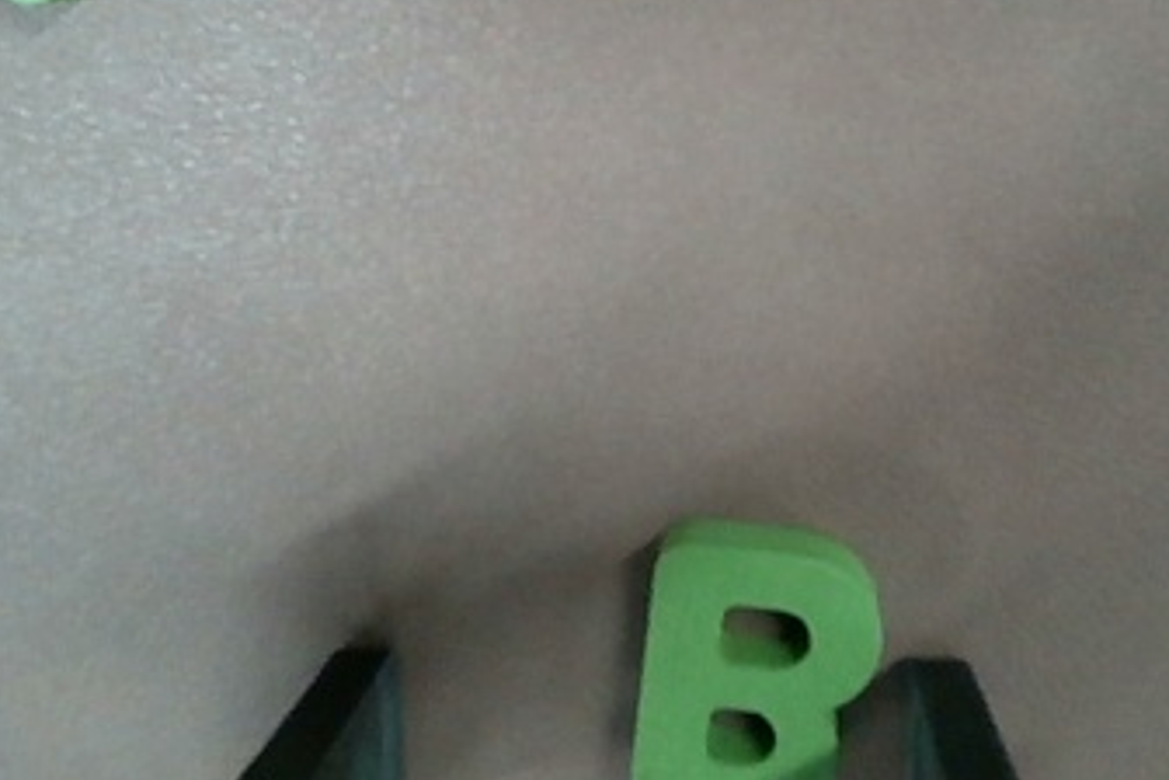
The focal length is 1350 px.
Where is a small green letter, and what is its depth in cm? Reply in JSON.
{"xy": [767, 635], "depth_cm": 14.7}
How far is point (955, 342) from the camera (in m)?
0.144
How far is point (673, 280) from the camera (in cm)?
14.2
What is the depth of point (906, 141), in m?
0.139
